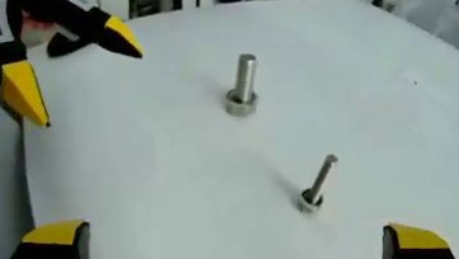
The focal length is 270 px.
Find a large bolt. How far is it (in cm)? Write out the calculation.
Location: (241, 99)
Opposite edges: (242, 55), (242, 116)
Size in pixels = 116 - 55 = 61 px
Actual size ≈ 6.7 cm
Distance from the camera = focal length * actual size / size in pixels = 270 * 6.7 / 61 = 29.7 cm
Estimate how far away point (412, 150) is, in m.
0.27
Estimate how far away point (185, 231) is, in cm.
18.4
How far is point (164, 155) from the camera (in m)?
0.24
